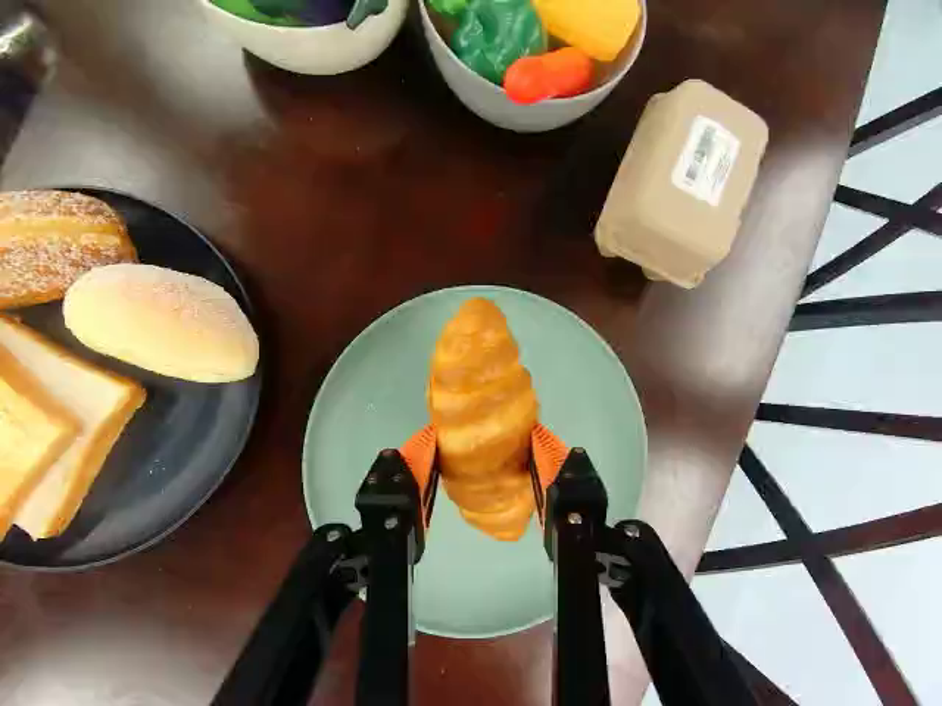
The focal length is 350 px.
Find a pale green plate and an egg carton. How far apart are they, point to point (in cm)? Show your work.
Pale green plate: at (355, 399), depth ≈ 25.8 cm
Egg carton: at (648, 177), depth ≈ 24.5 cm
Gap across the image ≈ 26.3 cm
Depth gap = 25.8 − 24.5 = 1.3 cm
Straight-line distance = √(gap across the image² + depth gap²) = √(26.3² + 1.3²) = 26.3 cm
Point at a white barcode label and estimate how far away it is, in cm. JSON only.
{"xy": [705, 163], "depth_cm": 24.8}
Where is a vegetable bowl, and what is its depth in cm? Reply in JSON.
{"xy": [486, 96], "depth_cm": 24.6}
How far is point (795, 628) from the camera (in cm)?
106.2
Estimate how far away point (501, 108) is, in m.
0.252
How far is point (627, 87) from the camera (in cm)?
32.0
